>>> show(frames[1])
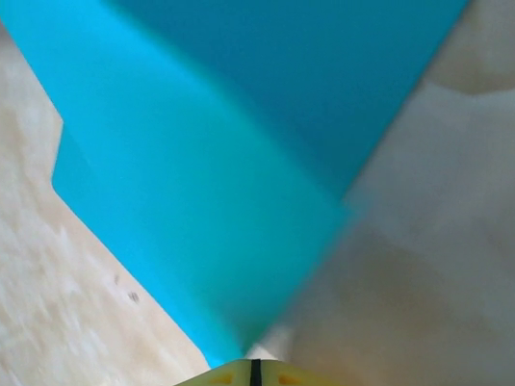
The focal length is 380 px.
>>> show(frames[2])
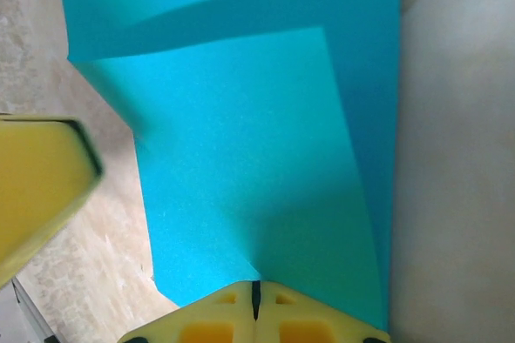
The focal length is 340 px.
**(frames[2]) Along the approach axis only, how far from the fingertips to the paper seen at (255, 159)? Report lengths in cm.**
0.6 cm.

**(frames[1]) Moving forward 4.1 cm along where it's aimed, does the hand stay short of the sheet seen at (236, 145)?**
No.

